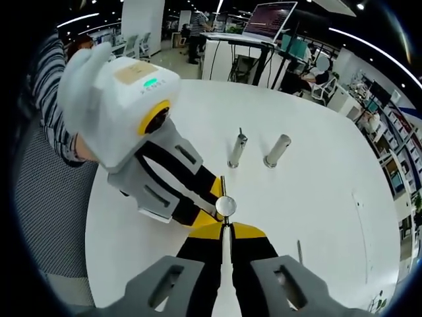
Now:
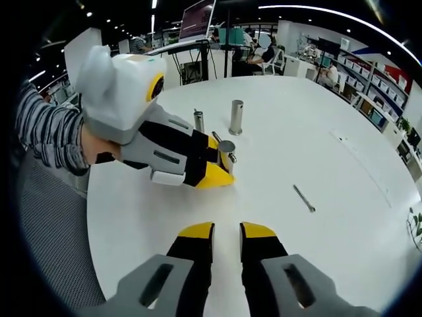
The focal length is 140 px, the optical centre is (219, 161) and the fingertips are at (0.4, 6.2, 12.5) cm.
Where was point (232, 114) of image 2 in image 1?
[275, 147]
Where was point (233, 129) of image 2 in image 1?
[268, 160]
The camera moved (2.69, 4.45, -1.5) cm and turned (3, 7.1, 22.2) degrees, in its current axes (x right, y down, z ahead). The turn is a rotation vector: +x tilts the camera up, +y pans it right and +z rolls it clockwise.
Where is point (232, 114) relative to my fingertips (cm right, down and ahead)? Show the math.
In image 1: (275, 147)
Lens distortion: small
With the camera's turn undone = (275, 147) rotated by (-3, -7.1, -22.2) degrees = (248, 139)
Disparity in y = 139 - 114 = 25 px
Pixels from centre = 139 - 161 = -22 px
Depth = (focal length × move down - pixels from centre × move ahead) / disparity = (140 × 4.45 - (-22) × (-1.5)) / 25 = (623 - 33) / 25 = 590 / 25 = 23.6 cm
Right of the camera ≈ 2.3 cm
Down from the camera ≈ -8.3 cm
Offset = (right, down, depth) - fingertips = (2.3, -8.3, 23.6) - (0.4, 6.2, 12.5) = (1.9, -14.5, 11.1) cm
Between the fingers? no
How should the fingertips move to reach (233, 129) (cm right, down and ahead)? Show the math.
In image 1: (268, 160)
Lens distortion: small
With the camera's turn undone = (268, 160) rotated by (-3, -7.1, -22.2) degrees = (247, 153)
Disparity in y = 153 - 129 = 24 px
Pixels from centre = 153 - 161 = -8 px
Depth = (focal length × move down - pixels from centre × move ahead) / disparity = (140 × 4.45 - (-8) × (-1.5)) / 24 = (623 - 12) / 24 = 611 / 24 = 25.5 cm
Right of the camera ≈ 2.7 cm
Down from the camera ≈ -5.9 cm
Offset = (right, down, depth) - fingertips = (2.7, -5.9, 25.5) - (0.4, 6.2, 12.5) = (2.3, -12.1, 13.0) cm
Between the fingers? no
